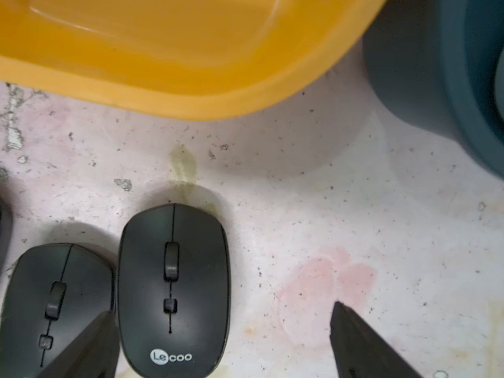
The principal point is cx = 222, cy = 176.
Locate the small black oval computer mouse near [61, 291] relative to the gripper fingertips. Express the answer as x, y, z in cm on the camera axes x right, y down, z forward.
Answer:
(-8.2, 0.5, 3.9)
